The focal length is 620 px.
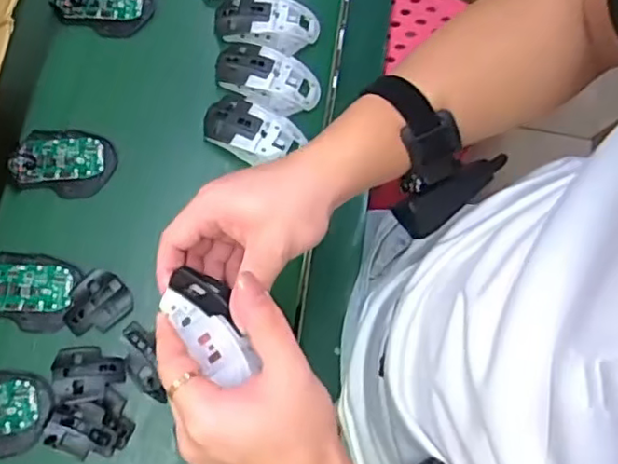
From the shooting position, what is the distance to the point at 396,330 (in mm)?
449

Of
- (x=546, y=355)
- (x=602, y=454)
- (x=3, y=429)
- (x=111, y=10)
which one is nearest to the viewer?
(x=602, y=454)

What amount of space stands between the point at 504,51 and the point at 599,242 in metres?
0.16

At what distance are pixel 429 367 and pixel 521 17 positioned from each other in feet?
0.74

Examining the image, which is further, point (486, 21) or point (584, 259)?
point (486, 21)

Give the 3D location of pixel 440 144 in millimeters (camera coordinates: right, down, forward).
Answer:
(84, -58, 421)

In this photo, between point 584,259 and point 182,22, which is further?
point 182,22

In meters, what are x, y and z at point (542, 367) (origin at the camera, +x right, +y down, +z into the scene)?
(0.108, 0.063, 0.324)

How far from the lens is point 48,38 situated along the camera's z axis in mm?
651

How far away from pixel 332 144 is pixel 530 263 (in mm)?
146

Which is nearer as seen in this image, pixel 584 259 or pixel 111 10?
pixel 584 259

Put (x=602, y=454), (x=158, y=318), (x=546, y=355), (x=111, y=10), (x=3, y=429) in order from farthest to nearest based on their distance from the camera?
(x=111, y=10) → (x=3, y=429) → (x=158, y=318) → (x=546, y=355) → (x=602, y=454)

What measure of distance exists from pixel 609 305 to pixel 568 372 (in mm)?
37

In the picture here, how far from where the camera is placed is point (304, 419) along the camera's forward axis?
361 mm

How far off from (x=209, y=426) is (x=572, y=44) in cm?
31.1

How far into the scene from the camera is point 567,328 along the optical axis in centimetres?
31.6

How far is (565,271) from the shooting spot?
12.56 inches

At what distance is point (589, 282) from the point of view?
1.012 ft

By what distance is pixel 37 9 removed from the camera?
2.121 ft

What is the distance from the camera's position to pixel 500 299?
1.148ft

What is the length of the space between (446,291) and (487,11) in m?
0.18

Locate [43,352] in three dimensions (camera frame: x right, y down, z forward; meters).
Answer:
(-0.256, 0.116, 0.577)

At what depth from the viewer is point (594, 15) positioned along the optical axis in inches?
15.32
